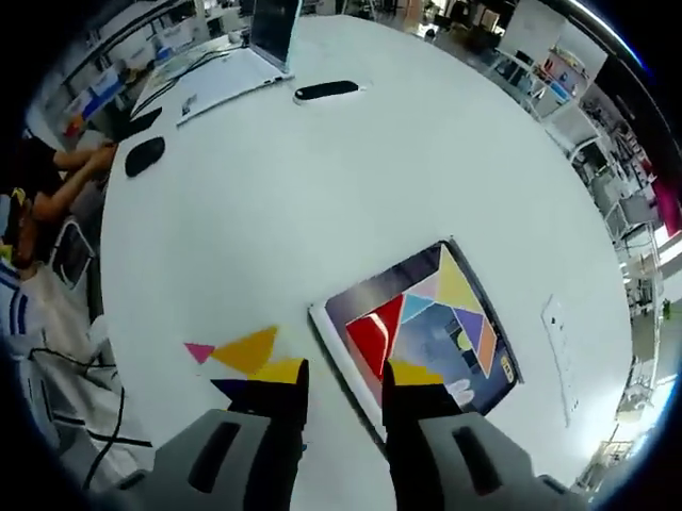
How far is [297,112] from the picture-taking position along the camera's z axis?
0.698 feet

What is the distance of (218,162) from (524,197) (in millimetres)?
341

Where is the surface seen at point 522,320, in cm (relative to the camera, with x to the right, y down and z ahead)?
(15.8, 5.7, 14.8)

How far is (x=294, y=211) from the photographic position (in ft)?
0.549

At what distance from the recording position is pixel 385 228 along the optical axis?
6.59 inches

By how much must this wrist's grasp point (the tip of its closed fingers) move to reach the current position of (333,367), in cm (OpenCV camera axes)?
(-1.9, 1.5, 0.4)

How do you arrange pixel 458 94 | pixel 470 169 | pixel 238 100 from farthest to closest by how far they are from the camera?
pixel 458 94, pixel 238 100, pixel 470 169

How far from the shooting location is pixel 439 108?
0.797 ft

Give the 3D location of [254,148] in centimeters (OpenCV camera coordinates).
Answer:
(-8.8, -10.6, 18.9)

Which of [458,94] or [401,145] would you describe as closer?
[401,145]

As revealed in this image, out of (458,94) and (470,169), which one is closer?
(470,169)

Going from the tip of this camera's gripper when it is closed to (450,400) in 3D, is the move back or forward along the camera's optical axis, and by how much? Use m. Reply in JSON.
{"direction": "back", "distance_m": 0.060}

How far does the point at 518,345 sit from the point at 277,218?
228 millimetres

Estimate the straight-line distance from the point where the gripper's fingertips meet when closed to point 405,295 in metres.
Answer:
0.043

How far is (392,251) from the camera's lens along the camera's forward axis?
16.1cm

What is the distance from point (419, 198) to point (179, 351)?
22.8 centimetres

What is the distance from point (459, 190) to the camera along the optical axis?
189 mm

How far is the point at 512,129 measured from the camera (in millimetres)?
261

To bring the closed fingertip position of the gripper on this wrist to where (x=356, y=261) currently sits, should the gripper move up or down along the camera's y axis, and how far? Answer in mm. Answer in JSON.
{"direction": "up", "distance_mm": 52}

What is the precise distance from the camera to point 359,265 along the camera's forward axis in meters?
0.156

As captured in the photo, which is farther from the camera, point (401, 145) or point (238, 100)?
point (238, 100)

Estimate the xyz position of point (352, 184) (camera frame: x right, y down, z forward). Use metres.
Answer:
(0.006, -0.060, 0.180)

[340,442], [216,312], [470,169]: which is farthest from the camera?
[470,169]

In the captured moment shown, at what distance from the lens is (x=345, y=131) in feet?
0.669

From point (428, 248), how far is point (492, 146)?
207mm

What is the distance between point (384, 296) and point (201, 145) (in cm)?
24.1

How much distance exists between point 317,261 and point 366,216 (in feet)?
0.168
